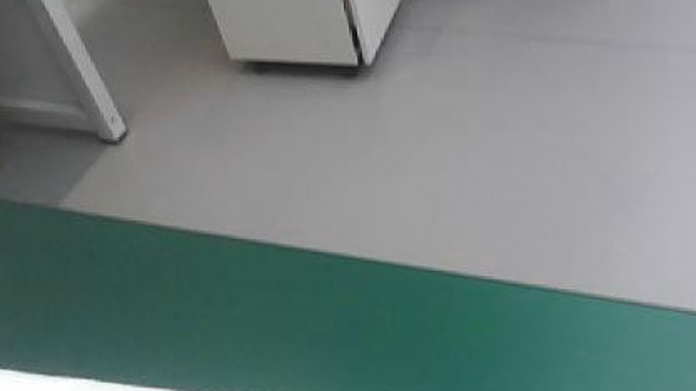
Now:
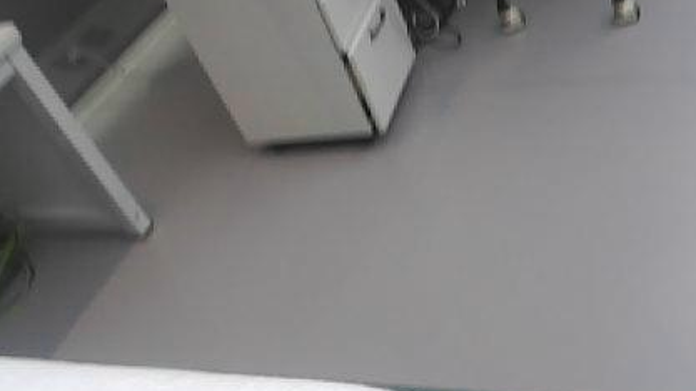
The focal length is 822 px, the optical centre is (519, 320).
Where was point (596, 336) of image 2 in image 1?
[567, 275]
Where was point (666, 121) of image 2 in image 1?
[645, 83]
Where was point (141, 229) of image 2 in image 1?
[115, 133]
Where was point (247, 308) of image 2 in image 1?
[227, 218]
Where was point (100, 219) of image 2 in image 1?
[76, 118]
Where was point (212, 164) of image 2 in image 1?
[192, 74]
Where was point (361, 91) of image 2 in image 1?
[352, 17]
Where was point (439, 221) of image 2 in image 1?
[422, 154]
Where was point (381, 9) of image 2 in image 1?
out of view
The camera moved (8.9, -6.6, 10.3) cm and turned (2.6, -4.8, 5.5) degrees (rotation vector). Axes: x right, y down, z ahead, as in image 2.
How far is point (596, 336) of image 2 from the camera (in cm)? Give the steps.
Same point in image 1: (567, 275)
Lens distortion: small
With the camera's turn undone = (567, 275) rotated by (-2.6, 4.8, -5.5) degrees = (634, 304)
Shift in x = 634 - 596 = 38 px
Pixels from centre = 634 - 519 = 115 px
Depth = (focal length × move right - pixels from centre × move ahead) / shift = (822 × 8.9 - 115 × 10.3) / 38 = (7315.8 - 1184.5) / 38 = 6131.3 / 38 = 161.3 cm
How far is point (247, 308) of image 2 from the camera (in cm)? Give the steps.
Same point in image 1: (227, 218)
Lens distortion: small
With the camera's turn undone = (227, 218) rotated by (-2.6, 4.8, -5.5) degrees = (297, 282)
Shift in x = 297 - 247 = 50 px
Pixels from centre = 297 - 519 = -222 px
Depth = (focal length × move right - pixels from centre × move ahead) / shift = (822 × 8.9 - (-222) × 10.3) / 50 = (7315.8 - (-2286.6)) / 50 = 9602.4 / 50 = 192.0 cm
